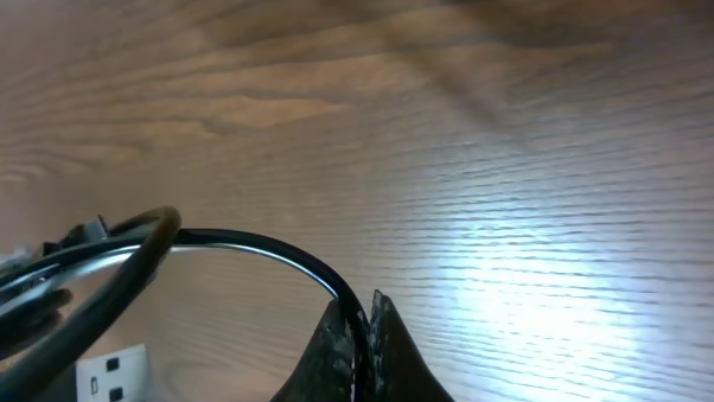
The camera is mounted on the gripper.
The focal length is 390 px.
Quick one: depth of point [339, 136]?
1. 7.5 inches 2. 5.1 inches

1

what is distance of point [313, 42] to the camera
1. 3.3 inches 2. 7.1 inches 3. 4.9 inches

2

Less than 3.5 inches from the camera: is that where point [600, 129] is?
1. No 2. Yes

1

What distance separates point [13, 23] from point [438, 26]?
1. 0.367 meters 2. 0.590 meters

1

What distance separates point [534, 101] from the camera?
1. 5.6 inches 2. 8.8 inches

1

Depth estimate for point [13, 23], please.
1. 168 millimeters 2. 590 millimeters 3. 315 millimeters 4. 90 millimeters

3

